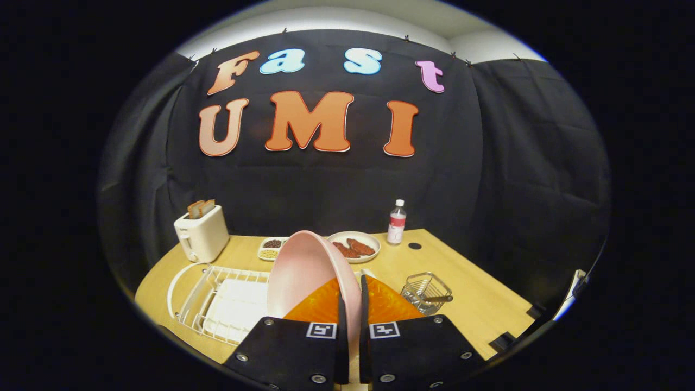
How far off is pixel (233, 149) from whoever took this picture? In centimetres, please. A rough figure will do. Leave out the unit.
61

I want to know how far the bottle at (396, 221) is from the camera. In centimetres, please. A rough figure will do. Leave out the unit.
63

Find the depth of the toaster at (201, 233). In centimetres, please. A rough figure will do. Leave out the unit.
39

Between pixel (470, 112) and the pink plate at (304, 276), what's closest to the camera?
pink plate at (304, 276)

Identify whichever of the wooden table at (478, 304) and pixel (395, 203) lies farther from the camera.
pixel (395, 203)

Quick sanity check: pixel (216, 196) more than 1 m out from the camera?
No.

